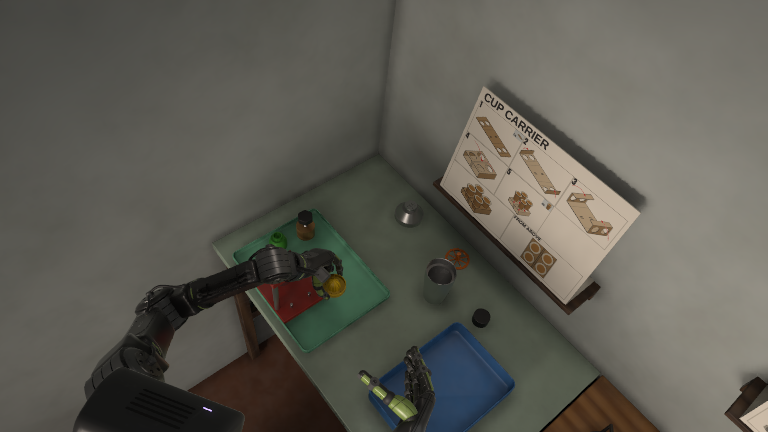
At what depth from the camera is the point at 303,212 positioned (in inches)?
62.23

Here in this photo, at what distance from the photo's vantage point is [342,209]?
170.8cm

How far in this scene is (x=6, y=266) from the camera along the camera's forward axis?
1.20 metres

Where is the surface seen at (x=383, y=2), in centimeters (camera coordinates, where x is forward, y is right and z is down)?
(139.3, -0.1, -51.9)

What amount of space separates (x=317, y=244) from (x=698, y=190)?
97.2 centimetres

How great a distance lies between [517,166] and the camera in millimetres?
1247

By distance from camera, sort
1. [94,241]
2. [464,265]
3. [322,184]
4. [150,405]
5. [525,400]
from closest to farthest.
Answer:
[150,405] < [94,241] < [525,400] < [464,265] < [322,184]

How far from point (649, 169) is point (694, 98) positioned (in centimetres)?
17.0

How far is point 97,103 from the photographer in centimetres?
107.6

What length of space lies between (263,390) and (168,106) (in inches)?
52.07

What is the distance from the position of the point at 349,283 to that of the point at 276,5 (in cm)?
73.3

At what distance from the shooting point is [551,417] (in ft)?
4.56

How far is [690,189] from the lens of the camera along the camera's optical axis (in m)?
1.02

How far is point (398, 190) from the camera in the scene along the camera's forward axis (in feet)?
5.81

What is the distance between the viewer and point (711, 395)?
1.21m

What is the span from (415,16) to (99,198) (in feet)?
2.74

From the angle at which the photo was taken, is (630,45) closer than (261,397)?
Yes

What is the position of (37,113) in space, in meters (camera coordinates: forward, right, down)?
(1.012, -0.613, -0.181)

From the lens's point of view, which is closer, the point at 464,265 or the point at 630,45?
the point at 630,45

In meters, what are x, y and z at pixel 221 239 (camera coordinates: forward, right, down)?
(1.609, -0.456, 0.066)

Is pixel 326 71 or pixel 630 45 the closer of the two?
pixel 630 45

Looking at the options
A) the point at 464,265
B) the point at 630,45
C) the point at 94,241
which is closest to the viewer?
the point at 630,45

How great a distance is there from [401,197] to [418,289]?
0.32 meters
